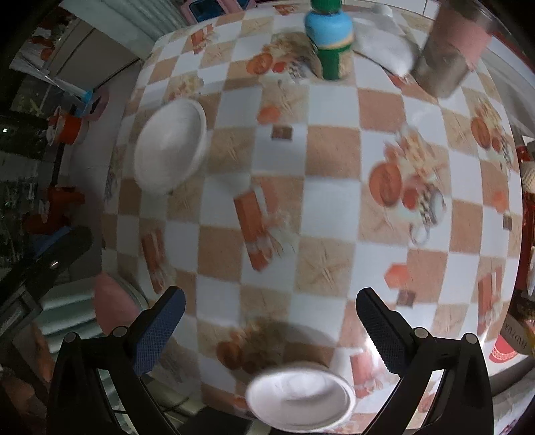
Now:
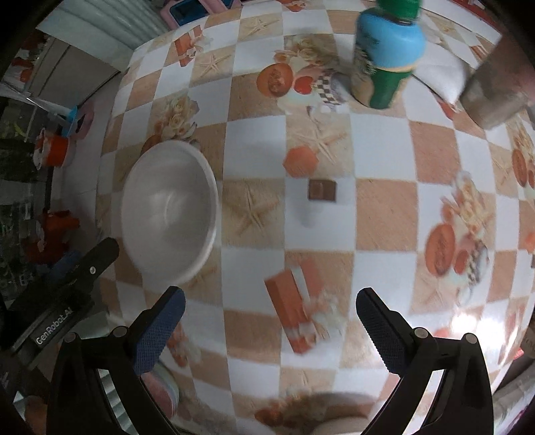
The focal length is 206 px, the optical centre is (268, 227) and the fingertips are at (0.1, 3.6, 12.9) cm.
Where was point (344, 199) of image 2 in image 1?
[298, 139]
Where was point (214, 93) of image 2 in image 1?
[215, 73]
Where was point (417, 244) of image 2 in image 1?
[360, 174]
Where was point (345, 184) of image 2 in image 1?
[300, 129]
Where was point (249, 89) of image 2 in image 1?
[241, 70]
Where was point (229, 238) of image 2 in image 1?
[212, 168]
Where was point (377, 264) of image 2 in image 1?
[324, 188]
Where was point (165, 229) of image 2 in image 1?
[165, 159]
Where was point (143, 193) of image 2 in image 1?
[155, 136]
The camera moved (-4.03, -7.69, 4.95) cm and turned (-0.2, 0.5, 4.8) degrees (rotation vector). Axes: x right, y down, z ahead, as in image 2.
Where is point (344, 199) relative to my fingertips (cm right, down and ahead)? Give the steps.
Match in image 1: (298, 139)
Lens distortion: too large to triangulate
Estimated depth ≈ 16.1 cm
Right of the camera ≈ 6.3 cm
Down from the camera ≈ -2.3 cm
Offset = (right, down, depth) - fingertips = (6.3, -2.3, 16.1) - (0.1, 3.6, 12.9) = (6.2, -5.9, 3.2) cm
Is that point where the fingertips would close? no
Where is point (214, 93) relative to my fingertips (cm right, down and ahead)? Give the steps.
Match in image 1: (215, 73)
Lens distortion: too large to triangulate
Estimated depth ≈ 18.9 cm
Right of the camera ≈ -6.0 cm
Down from the camera ≈ -15.0 cm
Offset = (right, down, depth) - fingertips = (-6.0, -15.0, 18.9) - (0.1, 3.6, 12.9) = (-6.1, -18.6, 6.0) cm
Is that point where the fingertips would close? no
